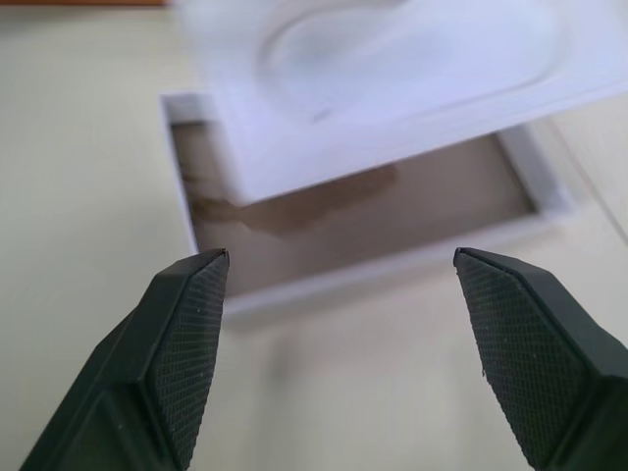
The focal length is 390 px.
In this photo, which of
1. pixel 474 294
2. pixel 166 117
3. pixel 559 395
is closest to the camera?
pixel 559 395

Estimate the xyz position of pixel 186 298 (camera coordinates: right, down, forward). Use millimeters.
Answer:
(-22, 12, 70)

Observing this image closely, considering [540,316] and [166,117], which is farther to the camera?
[166,117]

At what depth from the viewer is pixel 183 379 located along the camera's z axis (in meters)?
0.069

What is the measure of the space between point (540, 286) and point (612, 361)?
1.7 centimetres

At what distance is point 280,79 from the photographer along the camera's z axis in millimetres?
144

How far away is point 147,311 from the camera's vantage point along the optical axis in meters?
0.067

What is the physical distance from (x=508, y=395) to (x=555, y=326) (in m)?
0.022

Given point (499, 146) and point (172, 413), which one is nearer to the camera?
point (172, 413)

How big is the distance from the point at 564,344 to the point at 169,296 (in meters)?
0.067

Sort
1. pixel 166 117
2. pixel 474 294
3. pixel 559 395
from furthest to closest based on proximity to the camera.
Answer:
1. pixel 166 117
2. pixel 474 294
3. pixel 559 395

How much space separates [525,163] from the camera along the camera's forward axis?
0.166 meters

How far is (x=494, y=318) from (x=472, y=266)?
0.016 m

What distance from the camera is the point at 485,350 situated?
88 mm

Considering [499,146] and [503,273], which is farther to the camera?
[499,146]

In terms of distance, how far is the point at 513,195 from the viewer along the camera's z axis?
6.38 inches

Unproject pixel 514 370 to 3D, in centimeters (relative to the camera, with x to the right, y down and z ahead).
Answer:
(4.0, 2.6, 7.4)

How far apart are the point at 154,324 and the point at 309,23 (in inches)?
5.50

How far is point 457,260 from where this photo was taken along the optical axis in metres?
0.105

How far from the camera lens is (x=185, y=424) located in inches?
2.72

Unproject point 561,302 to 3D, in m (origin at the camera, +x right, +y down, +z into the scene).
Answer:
(0.045, 0.012, 0.068)

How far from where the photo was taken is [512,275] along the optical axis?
0.076 m

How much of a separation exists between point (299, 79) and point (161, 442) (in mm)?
125
